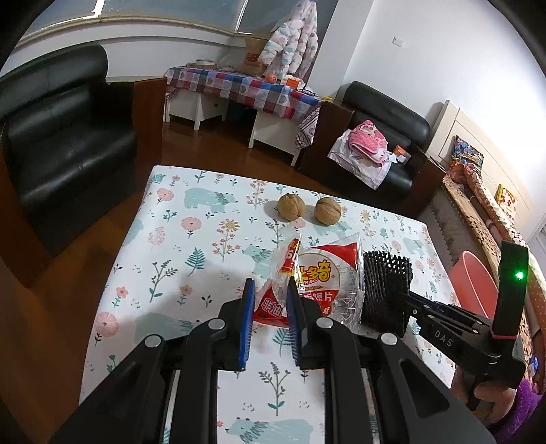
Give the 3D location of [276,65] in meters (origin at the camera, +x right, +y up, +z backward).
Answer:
(0.037, 1.214, -1.187)

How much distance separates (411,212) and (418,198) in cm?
11.9

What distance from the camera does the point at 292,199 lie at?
25.4cm

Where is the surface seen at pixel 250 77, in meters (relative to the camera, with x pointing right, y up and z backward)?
(-0.148, 1.101, -1.198)

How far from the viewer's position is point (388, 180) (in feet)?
3.719

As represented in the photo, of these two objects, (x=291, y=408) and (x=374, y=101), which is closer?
(x=291, y=408)

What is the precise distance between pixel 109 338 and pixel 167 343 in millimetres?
102

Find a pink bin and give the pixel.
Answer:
(472, 283)

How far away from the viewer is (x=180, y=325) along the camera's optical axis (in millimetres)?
145

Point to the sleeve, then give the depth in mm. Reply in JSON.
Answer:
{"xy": [385, 287], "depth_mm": 203}

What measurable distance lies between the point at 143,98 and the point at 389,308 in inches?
37.45

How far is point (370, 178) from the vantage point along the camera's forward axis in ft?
3.775

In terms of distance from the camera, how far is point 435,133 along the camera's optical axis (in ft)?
4.063

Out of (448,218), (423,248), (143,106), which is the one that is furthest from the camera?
(448,218)

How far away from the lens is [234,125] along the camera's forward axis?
179.1cm

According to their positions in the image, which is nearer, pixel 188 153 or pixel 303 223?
pixel 303 223

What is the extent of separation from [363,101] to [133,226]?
1.790 m

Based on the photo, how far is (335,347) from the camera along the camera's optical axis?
6.2cm

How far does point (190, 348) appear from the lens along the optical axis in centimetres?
6.1
